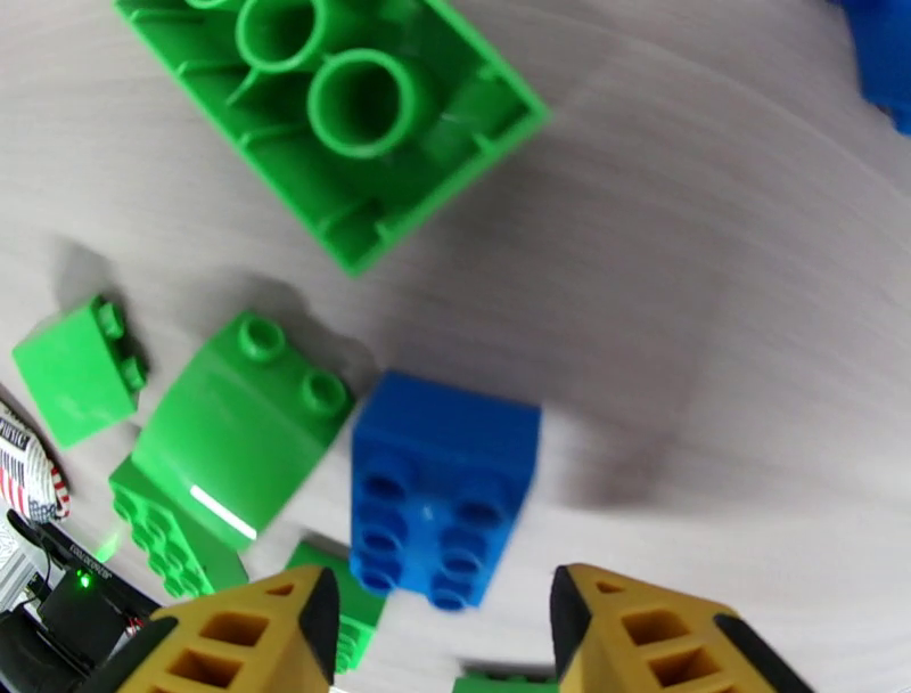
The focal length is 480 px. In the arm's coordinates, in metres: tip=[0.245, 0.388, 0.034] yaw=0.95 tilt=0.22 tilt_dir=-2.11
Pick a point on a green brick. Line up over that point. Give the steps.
Green brick: pixel (83, 378)
Spot straight below the gripper: (461, 589)
Gap right in the image ≈ -0.098 m
Gap up in the image ≈ 0.036 m
Image right, in the arm's axes = (cos(yaw), sin(yaw)) = (cos(0.95), sin(0.95)) = (0.582, 0.813)
Image up, in the arm's axes = (-sin(yaw), cos(yaw)) = (-0.813, 0.582)
Move = gap right × image right + gap up × image up = -0.098 × (0.582, 0.813) + 0.036 × (-0.813, 0.582) = (-0.086, -0.059) m
Target = tip + move = (0.245, 0.388) + (-0.086, -0.059) = (0.159, 0.329) m
Distance to move = √((-0.086)² + (-0.059)²) = 0.104 m
Lined up already (within 0.02 m)? 0.104 ≥ 0.02, so no
